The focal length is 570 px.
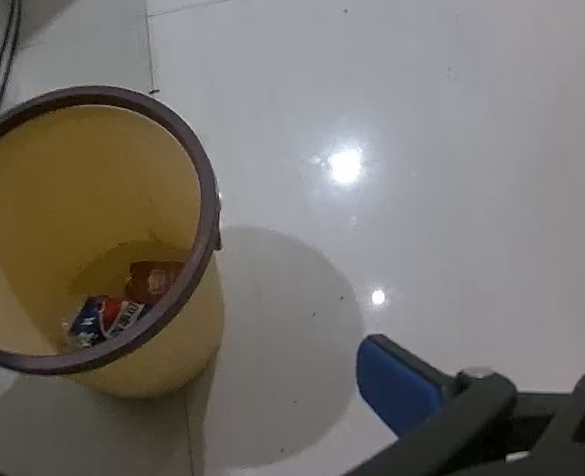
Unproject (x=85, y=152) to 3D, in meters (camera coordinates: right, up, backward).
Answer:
(-0.193, 0.080, -0.505)

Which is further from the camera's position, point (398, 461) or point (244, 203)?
point (244, 203)

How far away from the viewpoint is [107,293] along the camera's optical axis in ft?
2.085

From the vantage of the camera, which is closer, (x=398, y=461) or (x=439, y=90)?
(x=398, y=461)

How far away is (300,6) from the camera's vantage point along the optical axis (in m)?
0.845

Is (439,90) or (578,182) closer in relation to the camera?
(578,182)

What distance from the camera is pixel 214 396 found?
600 millimetres

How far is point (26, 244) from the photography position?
52.6 cm

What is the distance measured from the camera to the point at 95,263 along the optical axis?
647 mm

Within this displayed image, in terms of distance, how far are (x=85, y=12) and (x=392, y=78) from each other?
516mm

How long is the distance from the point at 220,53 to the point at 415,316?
0.467 meters

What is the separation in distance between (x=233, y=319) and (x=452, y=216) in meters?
0.293

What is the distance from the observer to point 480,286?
64.8 cm

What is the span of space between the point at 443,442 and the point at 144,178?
0.505 m

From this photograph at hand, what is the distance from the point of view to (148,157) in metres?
0.507

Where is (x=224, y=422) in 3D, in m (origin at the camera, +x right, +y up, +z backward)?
(-0.068, -0.200, -0.589)

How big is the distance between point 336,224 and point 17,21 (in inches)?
25.79

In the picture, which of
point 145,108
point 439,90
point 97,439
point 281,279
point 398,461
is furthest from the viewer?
point 439,90

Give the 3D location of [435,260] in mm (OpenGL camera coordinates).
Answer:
(172, -28, -663)

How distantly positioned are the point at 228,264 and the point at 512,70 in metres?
0.507

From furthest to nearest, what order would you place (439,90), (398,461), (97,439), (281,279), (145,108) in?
1. (439,90)
2. (281,279)
3. (97,439)
4. (145,108)
5. (398,461)

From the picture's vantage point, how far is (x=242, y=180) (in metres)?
0.713

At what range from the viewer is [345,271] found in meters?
0.659
